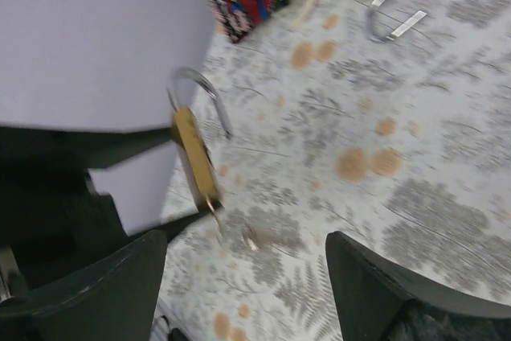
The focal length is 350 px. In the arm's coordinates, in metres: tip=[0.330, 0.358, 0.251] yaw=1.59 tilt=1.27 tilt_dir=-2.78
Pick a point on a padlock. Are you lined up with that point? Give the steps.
Padlock: at (194, 161)
Going straight down, the gripper lands at: (446, 261)
Gap right in the image ≈ -0.040 m
Gap up in the image ≈ 0.046 m
Image right, in the arm's axes = (cos(yaw), sin(yaw)) = (cos(1.59), sin(1.59)) = (-0.019, 1.000)
Image up, in the arm's axes = (-sin(yaw), cos(yaw)) = (-1.000, -0.019)
Move = gap right × image right + gap up × image up = -0.040 × (-0.019, 1.000) + 0.046 × (-1.000, -0.019) = (-0.045, -0.041) m
Goal = tip + move = (0.330, 0.358) + (-0.045, -0.041) = (0.285, 0.317) m
Length of the move = √((-0.045)² + (-0.041)²) = 0.061 m
Lined up (within 0.02 m)? 0.061 ≥ 0.02, so no
